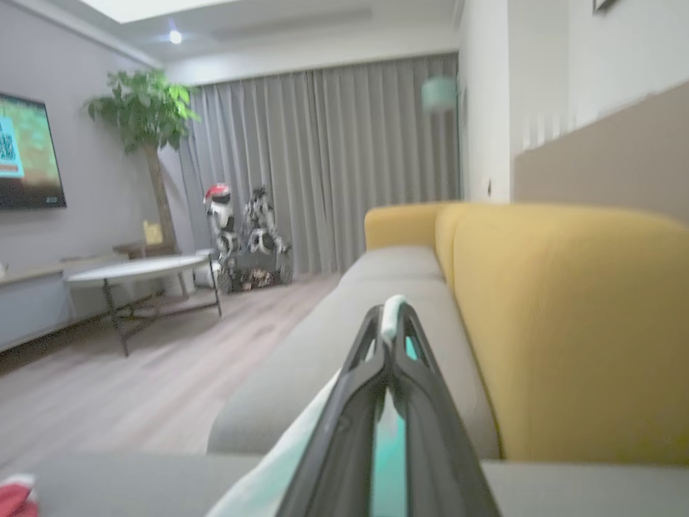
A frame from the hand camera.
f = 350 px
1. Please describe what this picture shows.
The picture shows a living room with a grey and yellow sofa, a low oval table, a tall potted plant, a television and grey curtains, viewed from behind a dark gripper holding a pale green and white cloth.
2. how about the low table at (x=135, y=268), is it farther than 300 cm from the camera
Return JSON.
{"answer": false}
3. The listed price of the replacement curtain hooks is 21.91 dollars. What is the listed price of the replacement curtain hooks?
21.91 dollars
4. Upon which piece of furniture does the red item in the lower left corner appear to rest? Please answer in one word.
Sofa
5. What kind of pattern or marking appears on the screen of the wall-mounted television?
A QR code
